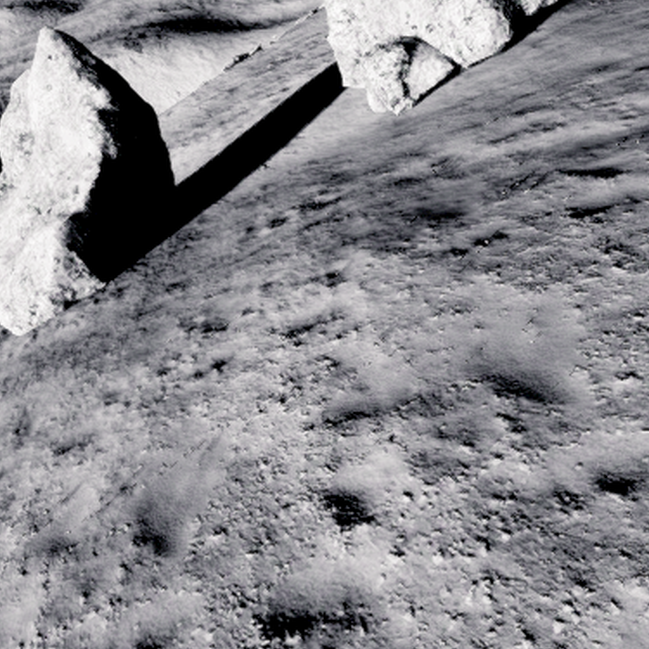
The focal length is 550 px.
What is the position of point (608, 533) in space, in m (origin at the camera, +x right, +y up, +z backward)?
(2.01, -1.48, -3.58)

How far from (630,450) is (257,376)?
481 cm

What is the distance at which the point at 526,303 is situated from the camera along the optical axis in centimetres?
589

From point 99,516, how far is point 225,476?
1.75m

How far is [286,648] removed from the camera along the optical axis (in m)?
4.15

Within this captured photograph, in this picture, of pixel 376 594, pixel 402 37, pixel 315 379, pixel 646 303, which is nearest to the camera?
pixel 376 594

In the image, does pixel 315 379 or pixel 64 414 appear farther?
pixel 64 414

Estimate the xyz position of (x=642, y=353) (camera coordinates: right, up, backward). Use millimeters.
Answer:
(2896, -265, -4646)

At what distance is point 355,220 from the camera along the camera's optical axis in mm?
10035

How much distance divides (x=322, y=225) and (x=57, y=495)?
6243mm

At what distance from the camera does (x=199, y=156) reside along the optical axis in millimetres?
28226

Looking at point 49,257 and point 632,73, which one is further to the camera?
point 49,257

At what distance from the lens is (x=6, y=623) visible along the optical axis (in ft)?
20.3

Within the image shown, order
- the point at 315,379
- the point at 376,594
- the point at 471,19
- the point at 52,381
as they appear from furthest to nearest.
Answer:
1. the point at 471,19
2. the point at 52,381
3. the point at 315,379
4. the point at 376,594

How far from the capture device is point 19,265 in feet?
52.0

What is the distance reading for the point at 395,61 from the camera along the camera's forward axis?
15.2 meters

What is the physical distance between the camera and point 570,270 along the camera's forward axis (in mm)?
6002

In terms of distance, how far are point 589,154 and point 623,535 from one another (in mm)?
6406

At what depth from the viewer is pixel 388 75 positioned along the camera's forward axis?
1532cm

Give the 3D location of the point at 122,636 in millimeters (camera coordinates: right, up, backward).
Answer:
(-1779, -2810, -5135)

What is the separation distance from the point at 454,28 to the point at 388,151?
4682 millimetres

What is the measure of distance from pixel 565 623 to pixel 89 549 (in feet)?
17.1

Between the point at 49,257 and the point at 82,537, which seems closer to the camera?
the point at 82,537
